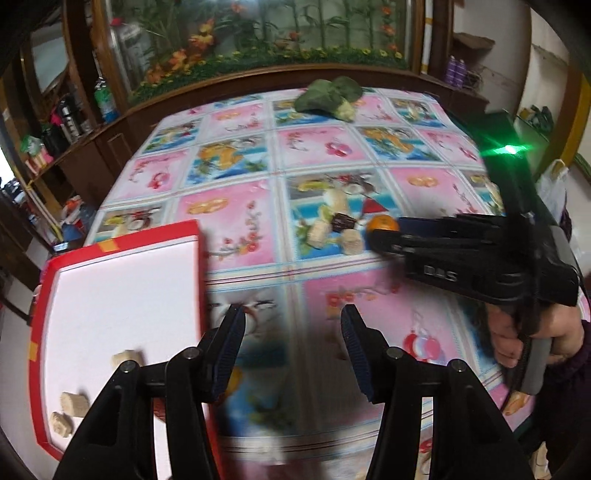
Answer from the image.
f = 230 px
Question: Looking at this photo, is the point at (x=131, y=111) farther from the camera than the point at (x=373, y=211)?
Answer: yes

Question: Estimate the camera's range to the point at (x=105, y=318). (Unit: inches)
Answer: 6.6

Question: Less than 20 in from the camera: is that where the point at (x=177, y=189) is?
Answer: yes

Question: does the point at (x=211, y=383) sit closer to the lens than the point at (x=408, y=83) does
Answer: yes

